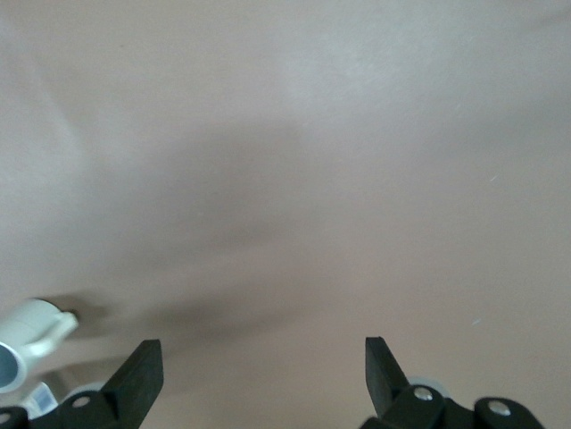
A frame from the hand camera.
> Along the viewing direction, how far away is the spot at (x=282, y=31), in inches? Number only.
16.2
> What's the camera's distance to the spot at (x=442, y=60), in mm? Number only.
420
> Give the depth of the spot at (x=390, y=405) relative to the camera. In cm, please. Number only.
11.1
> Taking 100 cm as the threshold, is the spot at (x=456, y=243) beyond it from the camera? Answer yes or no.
no
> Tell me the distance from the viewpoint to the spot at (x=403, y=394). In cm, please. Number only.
10.5
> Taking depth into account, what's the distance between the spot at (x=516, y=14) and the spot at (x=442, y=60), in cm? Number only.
9.3
